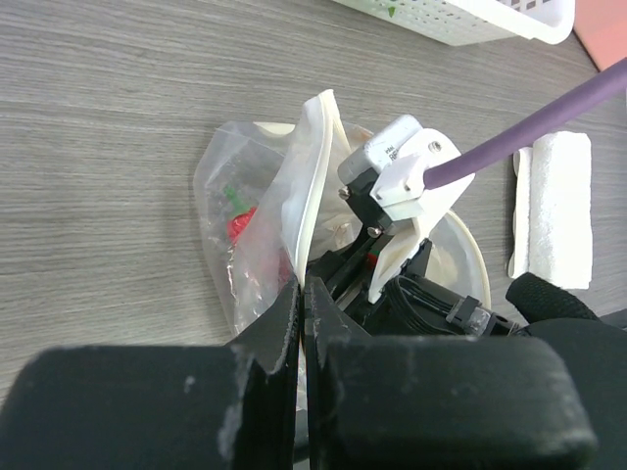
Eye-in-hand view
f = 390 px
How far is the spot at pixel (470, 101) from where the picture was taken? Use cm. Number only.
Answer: 43.3
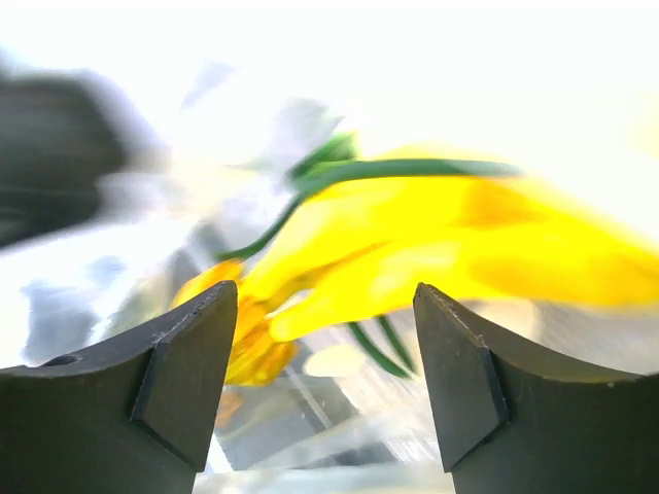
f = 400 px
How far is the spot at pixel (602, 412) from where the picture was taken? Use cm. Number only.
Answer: 4.8
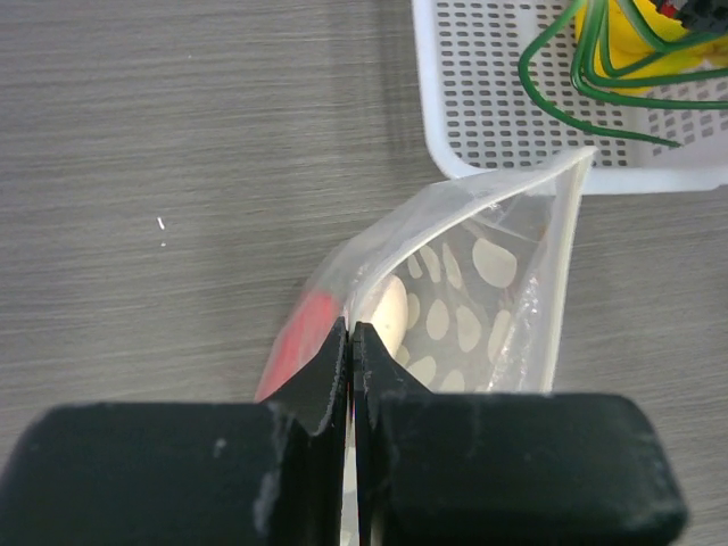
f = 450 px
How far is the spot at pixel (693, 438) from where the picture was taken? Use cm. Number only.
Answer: 39.0
